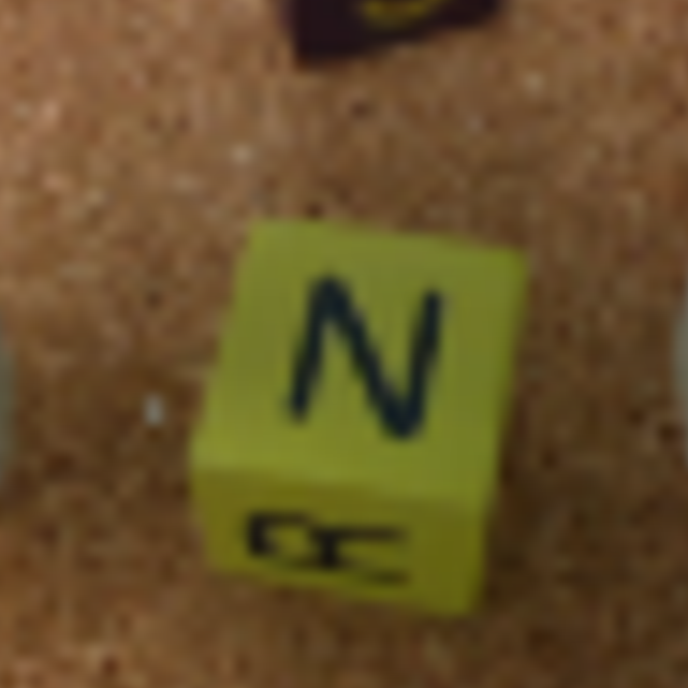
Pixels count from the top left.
Input: distance from point (124, 285) to point (36, 563)? (in millimetres) Format: JSON
Output: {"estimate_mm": 44}
Input: farther from camera: point (124, 285) than point (461, 300)? Format: JSON
Output: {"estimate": true}
Input: Which one is more distant from the lens: point (36, 563) or point (431, 109)? Format: JSON
Output: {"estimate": "point (431, 109)"}
Input: Length of the straight line joining point (563, 534) and point (431, 109)? (in millimetres) Format: JSON
Output: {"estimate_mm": 73}
Input: Depth to point (563, 534), please. (in millimetres) Format: JSON
Output: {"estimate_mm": 201}
Input: What's the spatial distance between point (65, 636) and point (197, 270)? (in millimetres) Format: JSON
Output: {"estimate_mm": 57}
Input: I'd like the distance from the camera to point (65, 636). (in millimetres) Format: JSON
Output: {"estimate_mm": 195}
Input: What's the z-distance of point (197, 270) from the camera? (in millimetres) Format: JSON
Output: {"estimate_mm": 224}
